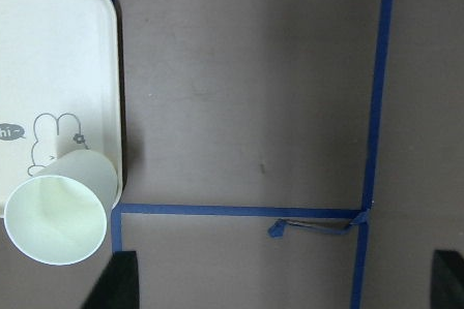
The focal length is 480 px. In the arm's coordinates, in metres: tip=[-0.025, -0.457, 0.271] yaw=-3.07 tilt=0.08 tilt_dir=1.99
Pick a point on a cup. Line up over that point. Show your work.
Cup: pixel (57, 212)
Where the gripper would land: (258, 92)
Gap right in the picture ≈ -0.184 m
Gap up in the picture ≈ -0.100 m
Picture right, in the arm's axes = (cos(yaw), sin(yaw)) = (cos(-3.07), sin(-3.07)) = (-0.997, -0.072)
Picture up, in the arm's axes = (-sin(yaw), cos(yaw)) = (0.072, -0.997)
Move = gap right · picture right + gap up · picture up = -0.184 · (-0.997, -0.072) + (-0.100) · (0.072, -0.997) = (0.176, 0.113) m
New position = tip + move = (-0.025, -0.457) + (0.176, 0.113) = (0.151, -0.344) m
Distance to move = √(0.176² + 0.113²) = 0.209 m
Lined up before moving (within 0.02 m)? 0.209 ≥ 0.02, so no
